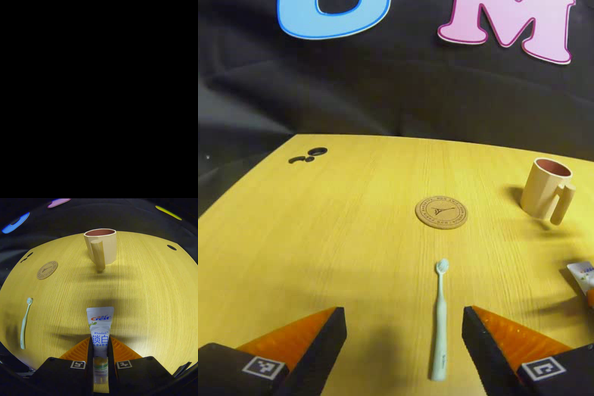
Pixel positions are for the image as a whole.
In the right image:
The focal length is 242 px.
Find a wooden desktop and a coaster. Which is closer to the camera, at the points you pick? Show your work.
Wooden desktop: pixel (285, 244), depth ≈ 32.1 cm
Coaster: pixel (441, 212), depth ≈ 40.5 cm
Compare the depths: 32.1 < 40.5
Closer to the camera: wooden desktop
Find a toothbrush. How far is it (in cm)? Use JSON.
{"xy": [440, 320], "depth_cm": 23.4}
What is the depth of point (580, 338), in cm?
19.3
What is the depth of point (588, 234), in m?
0.350
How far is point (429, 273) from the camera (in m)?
0.297
